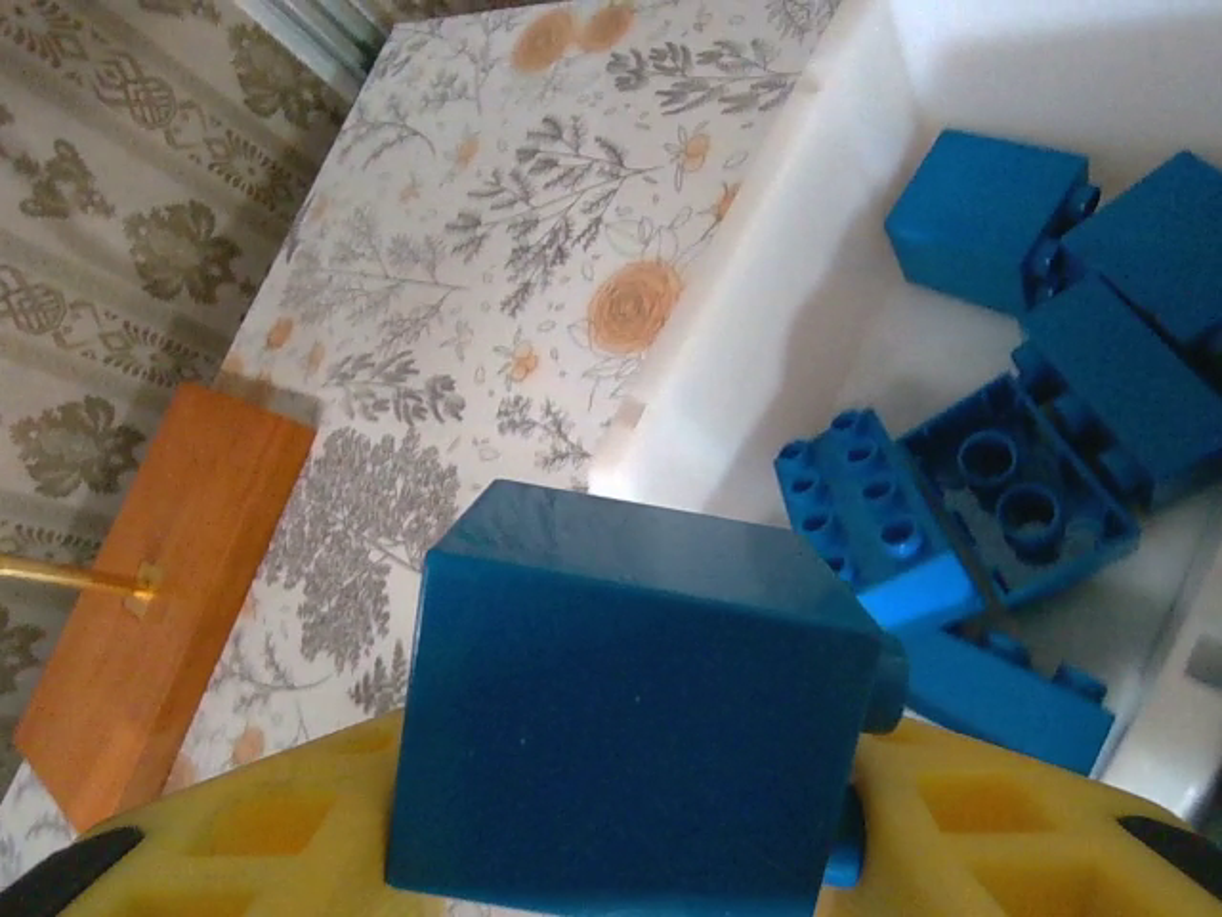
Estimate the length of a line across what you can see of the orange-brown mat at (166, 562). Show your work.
Physical size ~ 21.5 cm
Endpoints: (61, 806), (238, 396)
Size in the image = sqrt((238 - 61)**2 + (806 - 396)**2) = 447 px
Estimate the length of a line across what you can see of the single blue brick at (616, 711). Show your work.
Physical size ~ 3.8 cm
Endpoints: (410, 680), (853, 748)
Size in the image = sqrt((853 - 410)**2 + (748 - 680)**2) = 448 px
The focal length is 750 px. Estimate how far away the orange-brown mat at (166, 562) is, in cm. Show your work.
Depth = focal length * physical size / size in the image = 750 * 21.5 / 447 = 36.1 cm
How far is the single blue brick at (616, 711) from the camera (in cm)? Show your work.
Depth = focal length * physical size / size in the image = 750 * 3.8 / 448 = 6.4 cm
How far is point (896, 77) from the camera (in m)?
0.185
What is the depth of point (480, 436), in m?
0.308
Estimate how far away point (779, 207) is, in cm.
17.4
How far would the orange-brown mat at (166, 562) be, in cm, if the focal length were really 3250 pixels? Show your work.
Depth = focal length * physical size / size in the image = 3250 * 21.5 / 447 = 156.3 cm
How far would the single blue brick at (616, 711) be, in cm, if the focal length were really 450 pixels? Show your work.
Depth = focal length * physical size / size in the image = 450 * 3.8 / 448 = 3.8 cm
